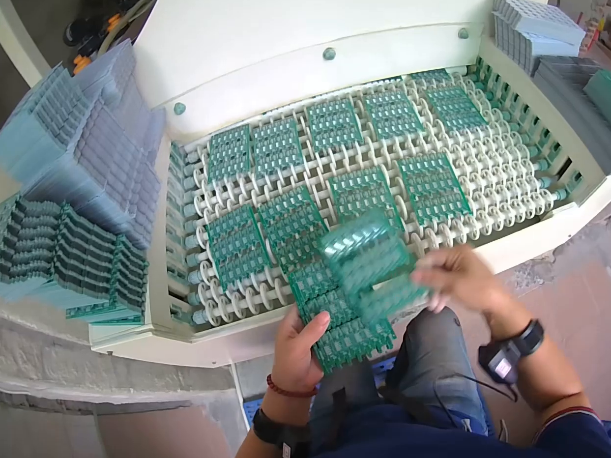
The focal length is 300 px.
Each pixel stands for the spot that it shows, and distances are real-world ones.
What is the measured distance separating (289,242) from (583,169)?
1.670 feet

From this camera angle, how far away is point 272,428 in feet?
1.04

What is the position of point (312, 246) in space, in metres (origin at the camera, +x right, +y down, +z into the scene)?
(0.009, 0.025, 0.443)

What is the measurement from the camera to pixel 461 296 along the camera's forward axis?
29.7cm

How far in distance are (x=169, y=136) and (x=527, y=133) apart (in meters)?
0.73

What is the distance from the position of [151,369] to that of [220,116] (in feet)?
2.45

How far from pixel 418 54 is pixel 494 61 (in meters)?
0.17

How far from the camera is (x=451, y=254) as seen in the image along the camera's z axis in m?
0.32

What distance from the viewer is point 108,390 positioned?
563 millimetres

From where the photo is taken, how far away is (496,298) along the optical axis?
0.916ft

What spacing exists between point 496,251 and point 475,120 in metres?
0.41

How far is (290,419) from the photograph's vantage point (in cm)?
33.0

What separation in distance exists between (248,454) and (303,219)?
0.36m

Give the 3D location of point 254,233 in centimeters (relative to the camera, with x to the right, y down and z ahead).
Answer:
(-8.1, 0.6, 47.6)

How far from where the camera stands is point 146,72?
45.6cm

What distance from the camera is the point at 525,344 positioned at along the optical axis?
10.39 inches

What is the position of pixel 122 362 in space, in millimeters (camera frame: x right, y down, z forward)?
(-531, 354, 670)

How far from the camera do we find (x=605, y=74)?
232mm
